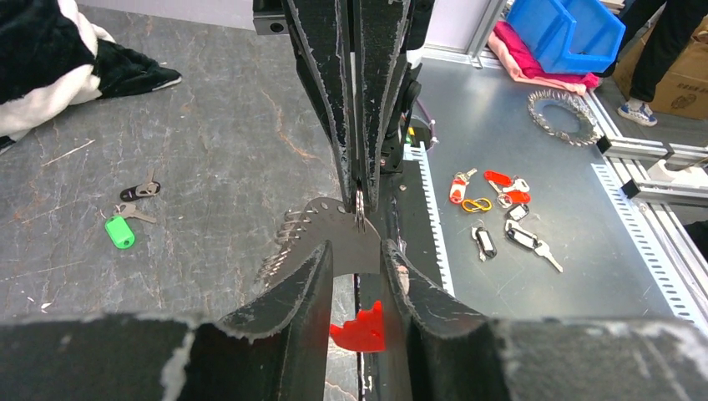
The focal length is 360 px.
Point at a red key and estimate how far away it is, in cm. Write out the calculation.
Pixel: (493, 175)
Opposite edges: (484, 173), (512, 183)
Size in the image = √((512 - 484)² + (183 - 173)²) = 30 px
Physical size ≈ 4.9 cm
Depth = focal length · physical size / size in the image = 360 · 4.9 / 30 = 58.8 cm
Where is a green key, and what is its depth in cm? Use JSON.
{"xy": [118, 230], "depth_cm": 42.9}
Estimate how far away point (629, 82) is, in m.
2.441
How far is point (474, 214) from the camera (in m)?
0.555
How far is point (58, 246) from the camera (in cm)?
41.1
